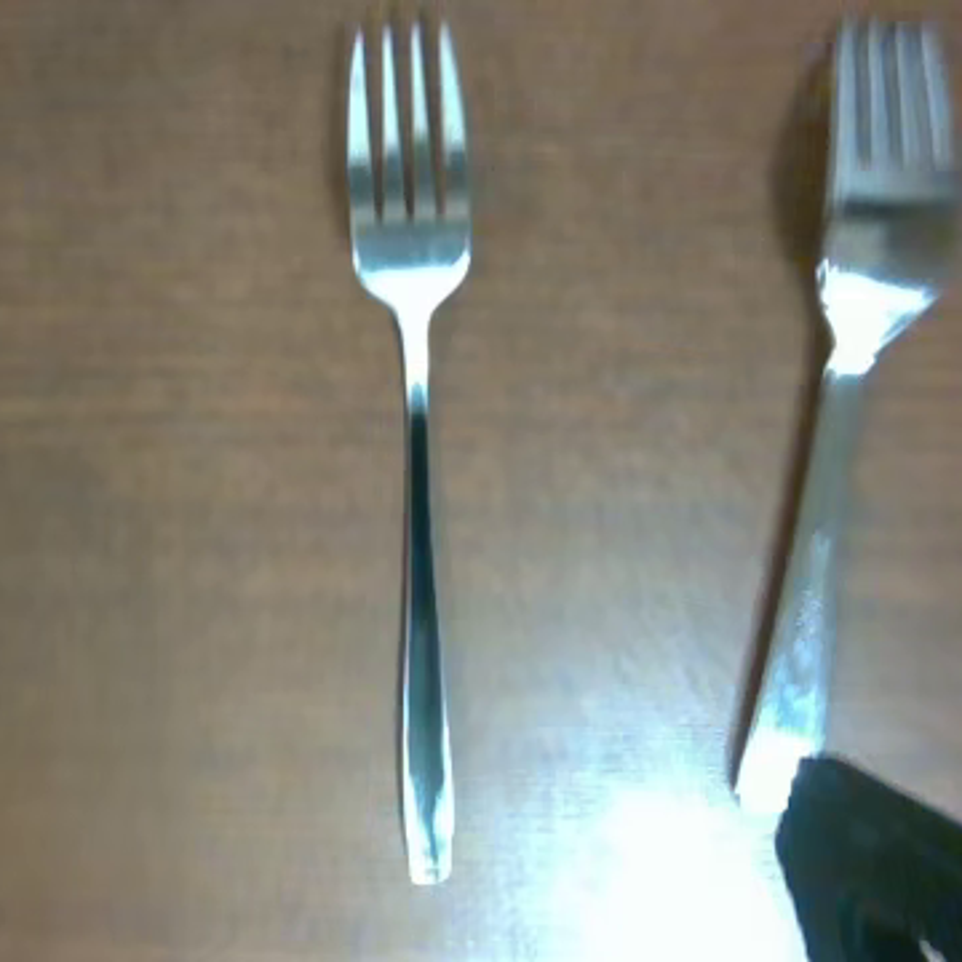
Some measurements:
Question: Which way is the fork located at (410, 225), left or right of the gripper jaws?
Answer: Right

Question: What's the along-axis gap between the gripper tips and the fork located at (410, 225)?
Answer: 0.126 meters

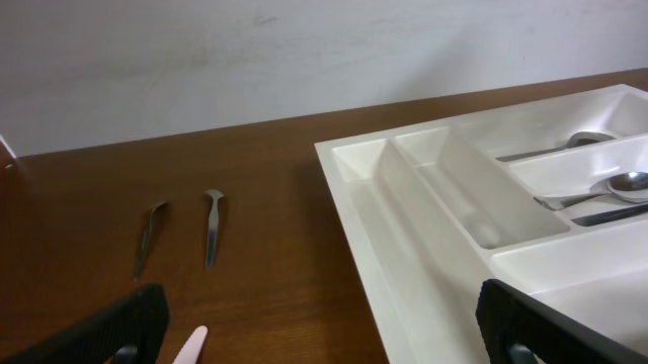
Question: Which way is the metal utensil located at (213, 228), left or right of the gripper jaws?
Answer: Left

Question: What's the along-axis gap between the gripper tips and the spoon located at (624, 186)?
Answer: 0.242 meters

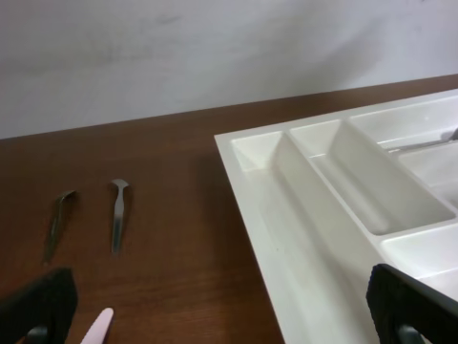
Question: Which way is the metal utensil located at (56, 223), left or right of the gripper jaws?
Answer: Left

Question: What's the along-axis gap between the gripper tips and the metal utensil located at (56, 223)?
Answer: 0.239 meters

